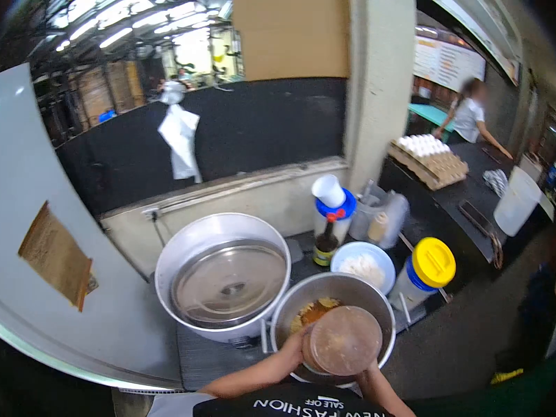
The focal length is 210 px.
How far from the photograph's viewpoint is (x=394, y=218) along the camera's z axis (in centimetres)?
76.7

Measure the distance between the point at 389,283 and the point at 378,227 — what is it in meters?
0.228

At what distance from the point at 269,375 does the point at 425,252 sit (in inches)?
22.40

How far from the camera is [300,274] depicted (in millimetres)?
875

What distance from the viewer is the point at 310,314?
64.5cm

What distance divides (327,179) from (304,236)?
0.286 metres

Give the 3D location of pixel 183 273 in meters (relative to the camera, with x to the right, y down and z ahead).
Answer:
(-0.340, 0.235, 0.695)

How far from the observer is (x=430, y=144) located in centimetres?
74.3

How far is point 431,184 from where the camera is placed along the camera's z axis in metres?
0.660

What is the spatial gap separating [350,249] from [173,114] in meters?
0.798

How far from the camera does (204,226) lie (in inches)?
29.04

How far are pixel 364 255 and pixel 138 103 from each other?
1.002 metres

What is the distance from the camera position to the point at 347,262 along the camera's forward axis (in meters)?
0.811

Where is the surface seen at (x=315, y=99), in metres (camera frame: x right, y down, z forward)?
(0.143, -0.414, 0.730)

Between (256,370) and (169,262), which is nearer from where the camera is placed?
(256,370)

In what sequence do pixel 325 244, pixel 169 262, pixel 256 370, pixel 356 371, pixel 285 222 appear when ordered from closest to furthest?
pixel 356 371, pixel 256 370, pixel 169 262, pixel 325 244, pixel 285 222

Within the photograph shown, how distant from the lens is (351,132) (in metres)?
0.764

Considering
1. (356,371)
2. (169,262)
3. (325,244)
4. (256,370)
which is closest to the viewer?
(356,371)

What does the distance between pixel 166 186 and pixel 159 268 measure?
0.286 metres

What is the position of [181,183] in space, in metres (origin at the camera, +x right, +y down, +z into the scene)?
(-0.334, -0.089, 0.685)

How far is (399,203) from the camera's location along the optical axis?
0.744 metres

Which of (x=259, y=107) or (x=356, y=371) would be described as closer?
(x=356, y=371)
